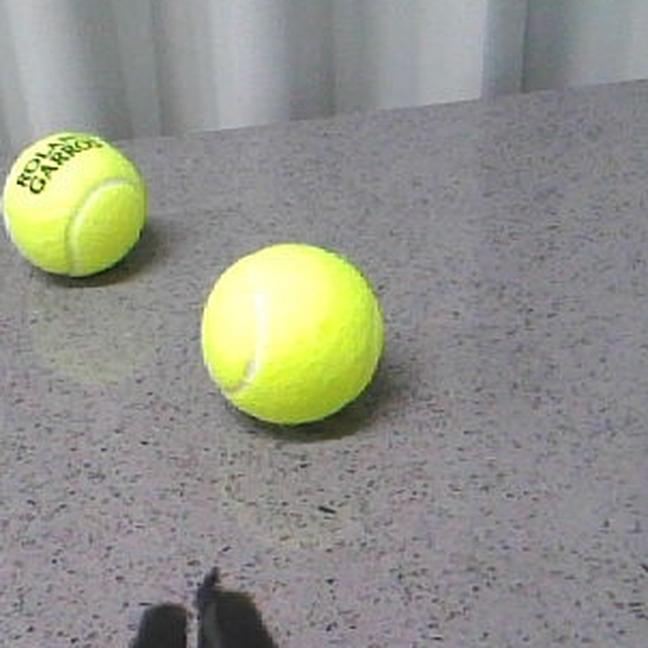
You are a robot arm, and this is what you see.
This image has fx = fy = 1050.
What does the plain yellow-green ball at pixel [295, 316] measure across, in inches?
2.6
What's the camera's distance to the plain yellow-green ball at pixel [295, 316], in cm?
36.6
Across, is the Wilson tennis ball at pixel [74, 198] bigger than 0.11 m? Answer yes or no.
no
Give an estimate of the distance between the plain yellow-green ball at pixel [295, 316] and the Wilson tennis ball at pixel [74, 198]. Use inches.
6.0
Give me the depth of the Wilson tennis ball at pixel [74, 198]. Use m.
0.476
